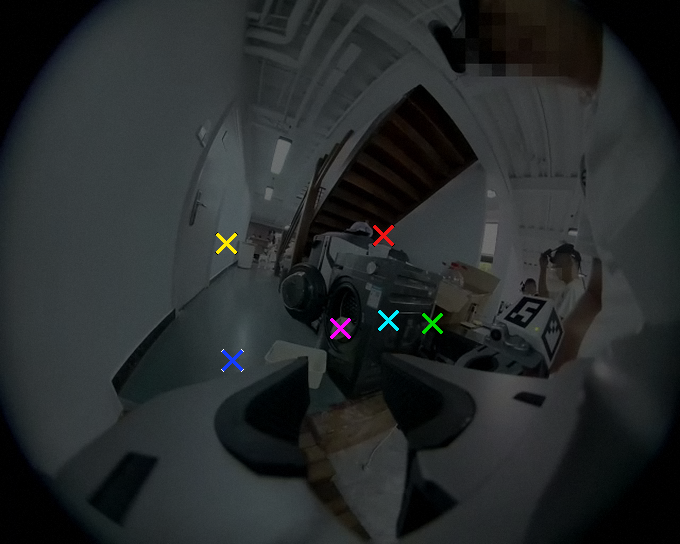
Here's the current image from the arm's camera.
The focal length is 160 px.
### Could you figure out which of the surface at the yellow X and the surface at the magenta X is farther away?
The farther one is the surface at the yellow X.

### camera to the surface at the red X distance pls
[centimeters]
The surface at the red X sits about 272.1 cm away.

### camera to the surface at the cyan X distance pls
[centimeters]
It's roughly 78.0 cm from the lens.

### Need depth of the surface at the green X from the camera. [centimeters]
Roughly 106.8 cm.

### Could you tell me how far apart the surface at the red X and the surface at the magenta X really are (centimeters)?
It comes to 218.0 cm.

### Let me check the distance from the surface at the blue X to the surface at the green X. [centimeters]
About 141.8 cm, straight-line.

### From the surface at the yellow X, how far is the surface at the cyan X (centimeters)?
Straight line: 322.6 cm.

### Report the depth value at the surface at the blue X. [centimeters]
Looks like 85.5 cm.

